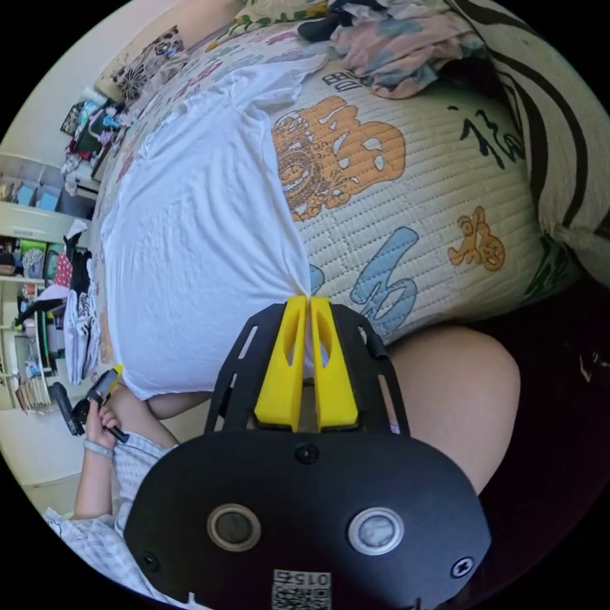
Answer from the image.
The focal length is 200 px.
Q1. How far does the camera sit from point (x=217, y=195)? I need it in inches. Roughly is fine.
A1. Looking through the camera, point (x=217, y=195) is about 8 in away.

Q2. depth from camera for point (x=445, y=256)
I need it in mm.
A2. Relative to the camera, point (x=445, y=256) sits at a depth of 119 mm.

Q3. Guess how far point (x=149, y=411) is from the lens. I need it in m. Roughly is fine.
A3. Point (x=149, y=411) lies at roughly 0.33 m from the camera.

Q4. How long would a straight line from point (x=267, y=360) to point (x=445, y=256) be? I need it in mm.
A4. The 3D distance between point (x=267, y=360) and point (x=445, y=256) comes to 138 mm.

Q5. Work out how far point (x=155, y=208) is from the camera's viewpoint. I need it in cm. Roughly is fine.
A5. Looking through the camera, point (x=155, y=208) is about 24 cm away.

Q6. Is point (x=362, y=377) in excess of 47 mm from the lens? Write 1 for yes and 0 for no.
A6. 1

